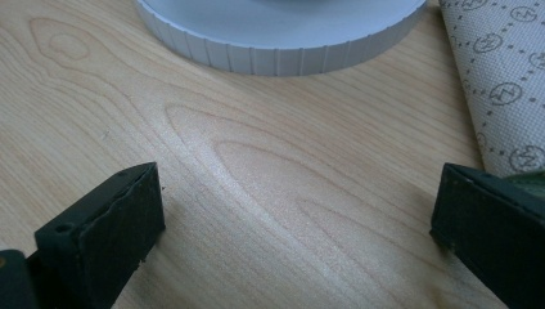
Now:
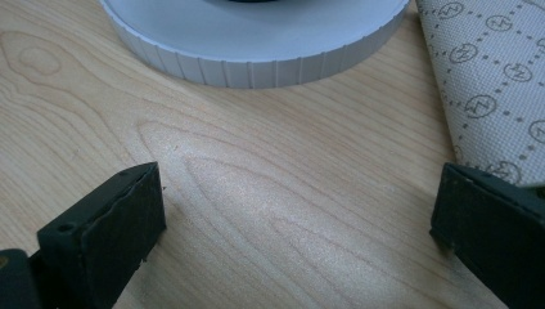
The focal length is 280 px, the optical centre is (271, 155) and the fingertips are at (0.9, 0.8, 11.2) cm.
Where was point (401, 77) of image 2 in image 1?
[423, 68]
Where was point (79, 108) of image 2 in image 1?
[108, 92]
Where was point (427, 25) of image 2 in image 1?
[450, 17]
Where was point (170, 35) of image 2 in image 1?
[198, 22]
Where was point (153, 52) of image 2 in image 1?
[181, 38]
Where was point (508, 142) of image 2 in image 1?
[534, 127]
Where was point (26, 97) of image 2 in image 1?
[57, 80]
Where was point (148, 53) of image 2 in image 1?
[175, 39]
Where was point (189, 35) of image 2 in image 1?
[217, 22]
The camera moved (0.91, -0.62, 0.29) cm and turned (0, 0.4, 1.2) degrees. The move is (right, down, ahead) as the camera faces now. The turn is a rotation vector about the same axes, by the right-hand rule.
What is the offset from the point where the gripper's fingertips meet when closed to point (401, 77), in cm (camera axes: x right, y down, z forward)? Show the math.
Same point in image 1: (423, 68)
Lens distortion: small
Without the rotation = (423, 68) rotated by (0, -0.4, -1.2) degrees = (419, 65)
Disparity in x = 419 − 401 = 18 px
Pixels from centre = 419 − 271 = 148 px
Depth = (focal length × move right − pixels from centre × move ahead) ÷ disparity = (280 × 0.91 − 148 × 0.29) ÷ 18 = (254.8 − 42.92) ÷ 18 = 211.88 ÷ 18 = 11.8 cm
Right of the camera = (x − centre x) × depth ÷ focal length = (401 − 271) × 11.8 ÷ 280 = 5.5 cm
Down from the camera = (y − centre y) × depth ÷ focal length = (77 − 155) × 11.8 ÷ 280 = -3.3 cm
Offset = (right, down, depth) − fingertips = (5.5, -3.3, 11.8) − (0.9, 0.8, 11.2) = (4.6, -4.1, 0.6) cm
Would the fingertips close on that exact spot? no
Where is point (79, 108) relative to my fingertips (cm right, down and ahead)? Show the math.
Same point in image 1: (108, 92)
Lens distortion: small
Without the rotation = (108, 92) rotated by (0, -0.4, -1.2) degrees = (104, 95)
Disparity in x = 104 − 79 = 25 px
Pixels from centre = 104 − 271 = -167 px
Depth = (focal length × move right − pixels from centre × move ahead) ÷ disparity = (280 × 0.91 − (-167) × 0.29) ÷ 25 = (254.8 − (-48.43)) ÷ 25 = 303.23 ÷ 25 = 12.1 cm
Right of the camera = (x − centre x) × depth ÷ focal length = (79 − 271) × 12.1 ÷ 280 = -8.3 cm
Down from the camera = (y − centre y) × depth ÷ focal length = (108 − 155) × 12.1 ÷ 280 = -2.0 cm
Offset = (right, down, depth) − fingertips = (-8.3, -2.0, 12.1) − (0.9, 0.8, 11.2) = (-9.2, -2.8, 0.9) cm
Would the fingertips close on that exact spot? no
